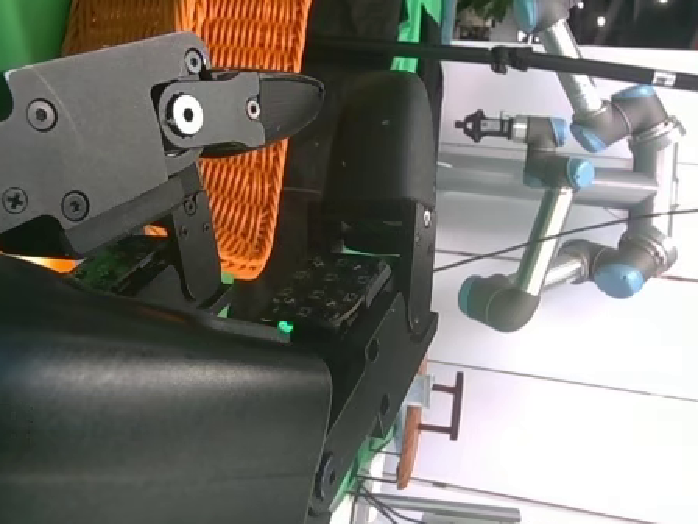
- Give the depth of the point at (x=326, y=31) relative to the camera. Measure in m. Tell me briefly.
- About 0.94 m from the camera.
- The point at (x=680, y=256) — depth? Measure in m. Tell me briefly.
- Roughly 1.85 m from the viewpoint.
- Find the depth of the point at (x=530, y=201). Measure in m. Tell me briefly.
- Looks like 1.92 m.
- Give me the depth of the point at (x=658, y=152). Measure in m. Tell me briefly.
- The camera is 1.65 m from the point at (x=658, y=152).
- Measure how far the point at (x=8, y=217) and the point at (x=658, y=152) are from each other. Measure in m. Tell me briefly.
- About 1.82 m, straight-line.
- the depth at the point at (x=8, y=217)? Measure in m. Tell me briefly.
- Looks like 0.09 m.
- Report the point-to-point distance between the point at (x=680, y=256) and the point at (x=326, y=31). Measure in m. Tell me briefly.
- roughly 1.42 m
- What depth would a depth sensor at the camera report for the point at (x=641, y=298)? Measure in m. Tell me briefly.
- I'd estimate 1.87 m.
